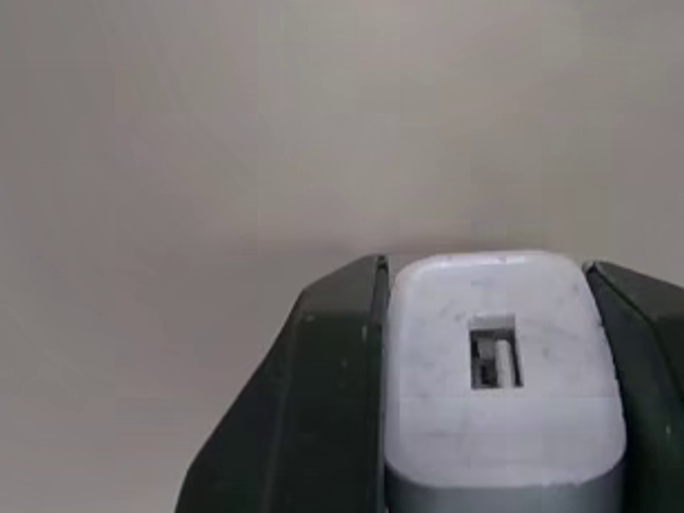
Between pixel (465, 198) and the white charger near (500, 409), what's the distance in cm? Reply in plain English.

Measured in 3D, the distance from pixel (465, 198) to the white charger near (500, 409) is 3.6 cm.

I'm wondering how far pixel (669, 405) is from pixel (527, 141). Answer in cm. Reply in plain English.

Taking depth into account, pixel (527, 141) and pixel (669, 405) are 4.4 cm apart.

checking depth order, pixel (591, 405) or pixel (258, 29) nearer the camera? Reply in plain English.

From the camera's viewpoint, the closer of pixel (591, 405) and pixel (258, 29) is pixel (591, 405).

Determine whether the white charger near (500, 409) is located at a distance greater than 20 cm from the camera. Yes or no?

No

